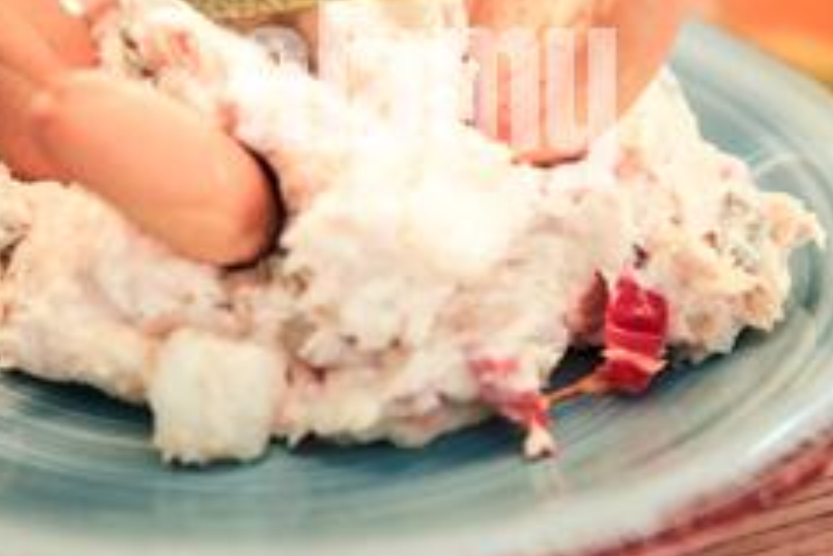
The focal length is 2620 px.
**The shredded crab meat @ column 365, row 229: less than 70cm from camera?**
Yes

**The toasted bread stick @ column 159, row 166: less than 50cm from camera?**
Yes

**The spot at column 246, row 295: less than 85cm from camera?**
Yes

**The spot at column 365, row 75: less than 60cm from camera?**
Yes

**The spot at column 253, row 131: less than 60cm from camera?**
Yes

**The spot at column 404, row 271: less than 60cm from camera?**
Yes

